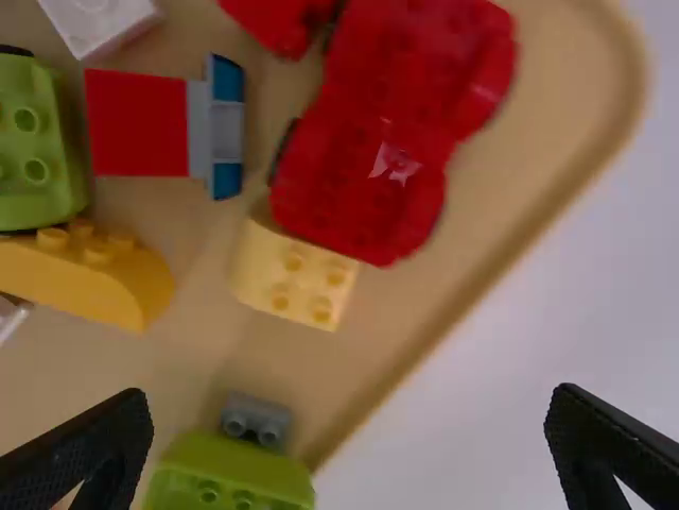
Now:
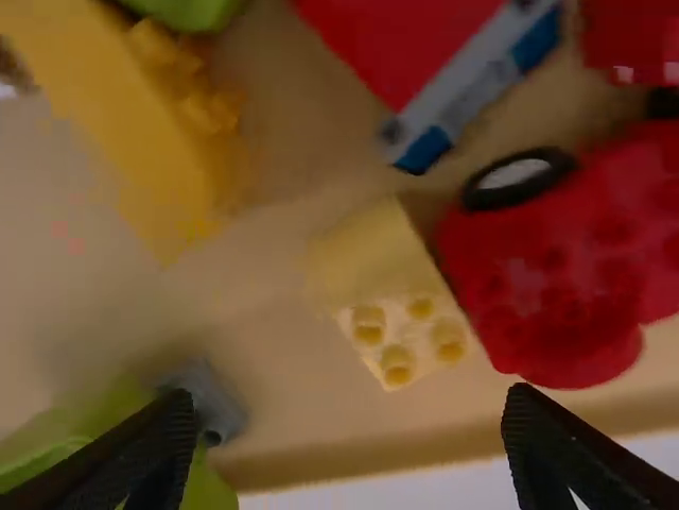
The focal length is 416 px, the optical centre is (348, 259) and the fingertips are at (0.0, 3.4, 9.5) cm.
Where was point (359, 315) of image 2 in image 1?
[269, 297]
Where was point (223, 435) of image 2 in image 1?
[275, 432]
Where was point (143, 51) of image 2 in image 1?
[49, 246]
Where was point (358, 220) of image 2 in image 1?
[238, 245]
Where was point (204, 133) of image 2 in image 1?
[107, 264]
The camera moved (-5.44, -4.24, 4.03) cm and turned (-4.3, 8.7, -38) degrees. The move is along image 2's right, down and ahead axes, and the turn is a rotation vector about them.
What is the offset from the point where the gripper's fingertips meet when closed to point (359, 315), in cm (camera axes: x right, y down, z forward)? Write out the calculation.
Same point in image 1: (269, 297)
Lens distortion: small
With the camera's turn undone = (269, 297) rotated by (4.3, -8.7, 38) degrees = (209, 189)
Parallax in x = 209 - 359 = -150 px
Pixels from centre = 209 - 348 = -139 px
Depth = (focal length * move right - pixels from centre * move ahead) / parallax = (416 * (-5.44) - (-139) * 4.03) / (-150) = (-2263.04 - (-560.17)) / (-150) = -1702.87 / (-150) = 11.4 cm
Right of the camera = (x - centre x) * depth / focal length = (359 - 348) * 11.4 / 416 = 0.3 cm
Down from the camera = (y - centre y) * depth / focal length = (315 - 259) * 11.4 / 416 = 1.5 cm
From the fingertips = (right, down, depth) - fingertips = (0.3, 1.5, 11.4) - (0.0, 3.4, 9.5) = (0.3, -1.9, 1.9) cm
Between the fingers? no
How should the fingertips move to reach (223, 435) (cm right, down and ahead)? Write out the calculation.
Same point in image 1: (275, 432)
Lens distortion: small
With the camera's turn undone = (275, 432) rotated by (4.3, -8.7, 38) degrees = (128, 303)
Parallax in y = 303 - 435 = -132 px
Pixels from centre = 303 - 259 = 44 px
Depth = (focal length * move down - pixels from centre * move ahead) / parallax = (416 * (-4.24) - 44 * 4.03) / (-132) = (-1763.84 - 177.32) / (-132) = -1941.16 / (-132) = 14.7 cm
Right of the camera = (x - centre x) * depth / focal length = (223 - 348) * 14.7 / 416 = -4.4 cm
Down from the camera = (y - centre y) * depth / focal length = (435 - 259) * 14.7 / 416 = 6.2 cm
From the fingertips = (right, down, depth) - fingertips = (-4.4, 6.2, 14.7) - (0.0, 3.4, 9.5) = (-4.4, 2.8, 5.2) cm
Between the fingers? no
